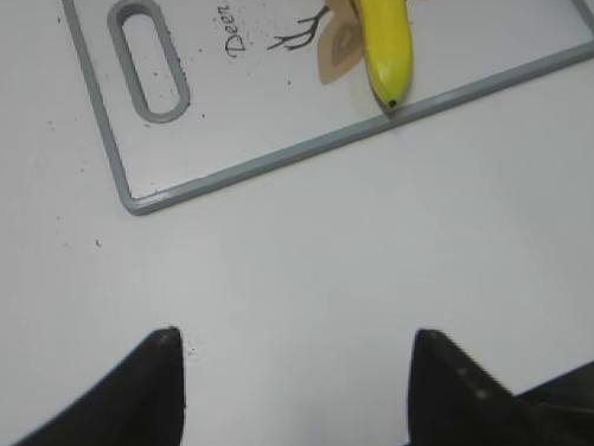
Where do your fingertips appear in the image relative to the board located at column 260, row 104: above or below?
below

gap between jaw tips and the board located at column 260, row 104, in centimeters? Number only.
31.4

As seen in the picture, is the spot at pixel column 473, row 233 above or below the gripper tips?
above

